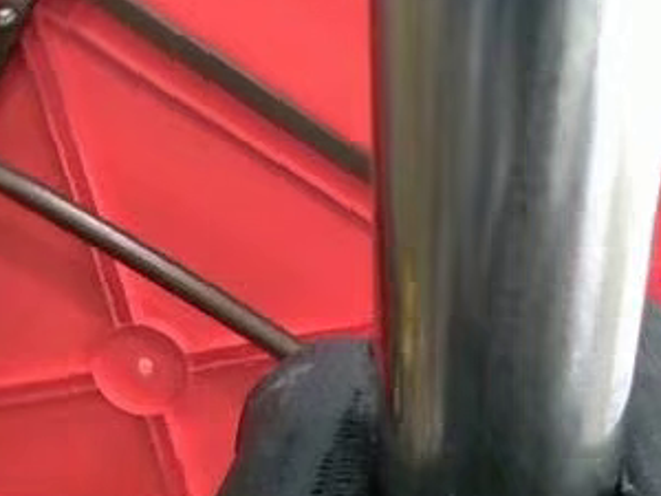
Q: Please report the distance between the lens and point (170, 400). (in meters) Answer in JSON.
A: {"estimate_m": 0.607}
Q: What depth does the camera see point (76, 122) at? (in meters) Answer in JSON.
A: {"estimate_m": 0.564}
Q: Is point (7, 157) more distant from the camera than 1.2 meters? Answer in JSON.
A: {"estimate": false}
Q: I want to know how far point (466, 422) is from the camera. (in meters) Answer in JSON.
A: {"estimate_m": 0.060}
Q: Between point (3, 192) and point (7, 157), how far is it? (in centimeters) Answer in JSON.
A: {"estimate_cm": 2.4}
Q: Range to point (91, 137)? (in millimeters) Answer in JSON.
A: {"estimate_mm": 566}
